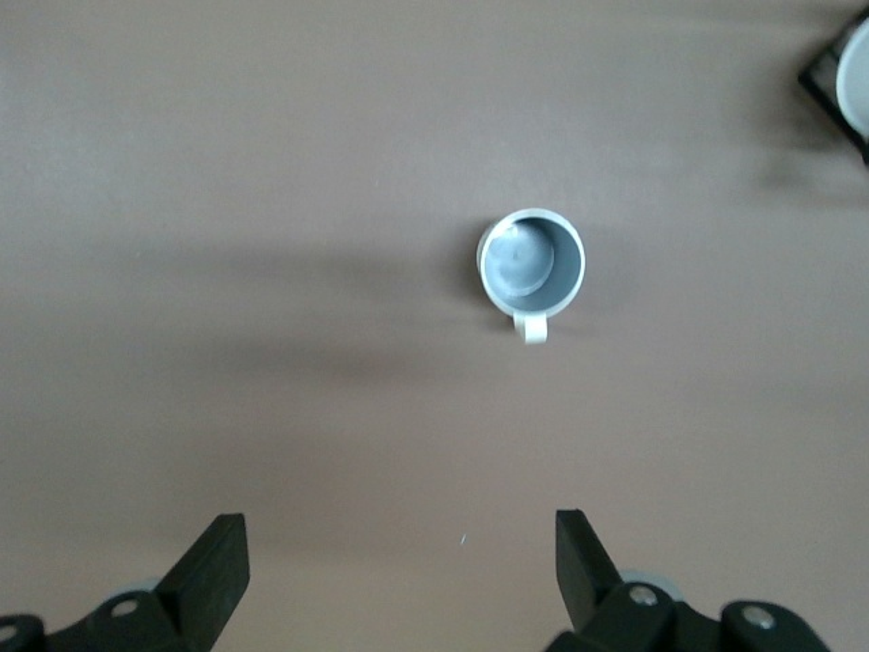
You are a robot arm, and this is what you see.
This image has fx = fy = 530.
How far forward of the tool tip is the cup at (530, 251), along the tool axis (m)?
0.334
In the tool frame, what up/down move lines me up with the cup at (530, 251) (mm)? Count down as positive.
-92
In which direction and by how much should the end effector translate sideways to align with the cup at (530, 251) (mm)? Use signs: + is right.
+99
